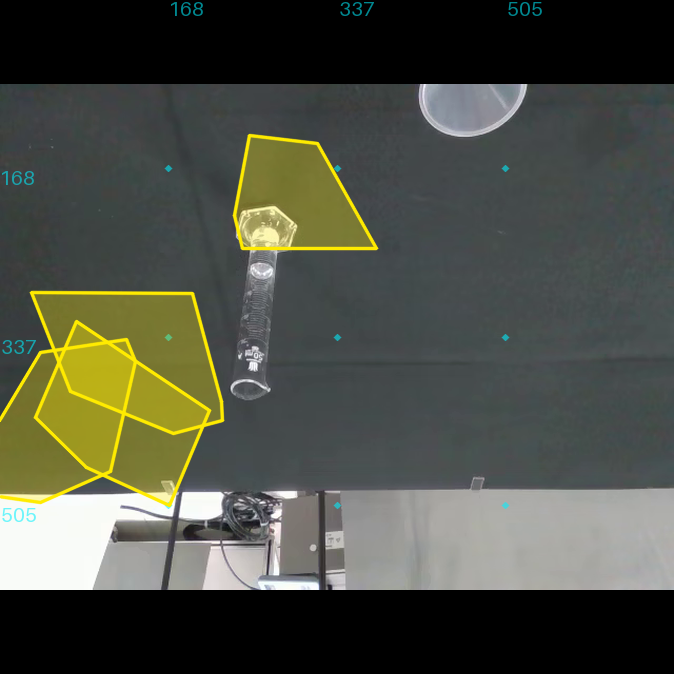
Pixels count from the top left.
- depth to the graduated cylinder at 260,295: 566 millimeters
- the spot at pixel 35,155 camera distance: 580 millimeters
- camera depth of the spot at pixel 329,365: 806 millimeters
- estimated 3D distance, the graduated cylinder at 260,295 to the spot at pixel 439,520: 1074 millimeters
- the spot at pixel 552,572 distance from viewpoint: 1397 millimeters
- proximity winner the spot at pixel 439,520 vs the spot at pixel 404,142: the spot at pixel 404,142
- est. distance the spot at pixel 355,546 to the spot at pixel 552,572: 428 millimeters
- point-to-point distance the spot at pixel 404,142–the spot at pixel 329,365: 325 millimeters
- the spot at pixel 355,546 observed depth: 1473 millimeters
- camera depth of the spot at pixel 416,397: 855 millimeters
